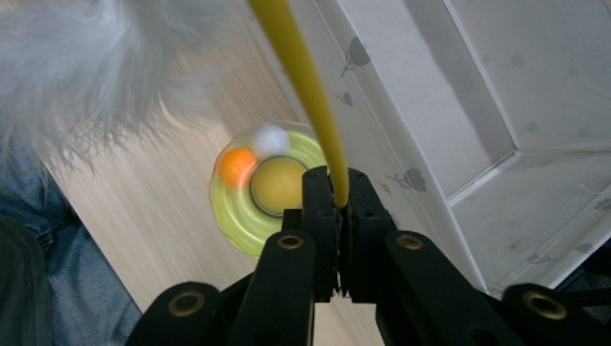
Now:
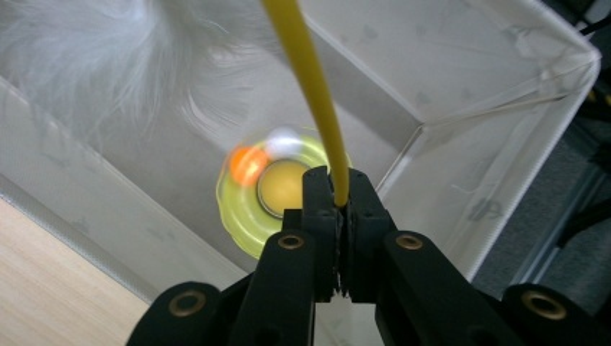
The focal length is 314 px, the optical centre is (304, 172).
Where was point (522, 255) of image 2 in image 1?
hidden
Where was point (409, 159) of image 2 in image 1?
[499, 171]
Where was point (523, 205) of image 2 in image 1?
hidden
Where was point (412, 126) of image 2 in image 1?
[509, 147]
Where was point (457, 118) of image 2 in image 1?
[558, 151]
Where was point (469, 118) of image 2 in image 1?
[573, 153]
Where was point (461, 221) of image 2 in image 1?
[585, 210]
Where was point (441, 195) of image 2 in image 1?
[552, 195]
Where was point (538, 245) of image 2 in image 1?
hidden
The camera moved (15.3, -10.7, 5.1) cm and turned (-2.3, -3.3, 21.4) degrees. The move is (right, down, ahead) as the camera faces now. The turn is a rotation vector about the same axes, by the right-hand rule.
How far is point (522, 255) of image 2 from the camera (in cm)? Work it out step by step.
In image 1: hidden, so can't triangulate
Depth by eye ≈ 113.9 cm
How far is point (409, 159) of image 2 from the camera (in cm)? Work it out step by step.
In image 1: (499, 171)
Lens distortion: small
With the camera's turn undone = (499, 171) rotated by (2.3, 3.3, -21.4) degrees = (509, 81)
Parallax in x = 509 − 409 = 100 px
Pixels from centre = 509 − 304 = 205 px
Depth = (focal length × move right − pixels from centre × move ahead) / parallax = (314 × 15.3 − 205 × 5.1) / 100 = (4804.2 − 1045.5) / 100 = 3758.7 / 100 = 37.6 cm
